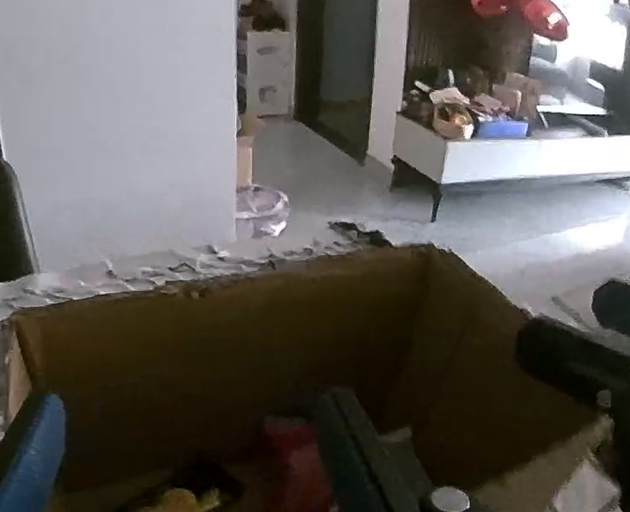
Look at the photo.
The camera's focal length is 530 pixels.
The depth offset of the surface at (131, 266) relative to the red packet at (295, 479) is 0.233 meters.
The distance separating the red packet at (295, 479) and the open cardboard box at (196, 333) is roughly 0.107 meters.
Of the open cardboard box at (196, 333) and the surface at (423, 221), the one farther from the camera is the surface at (423, 221).
The scene depth at the surface at (579, 183) is 2.999 meters.
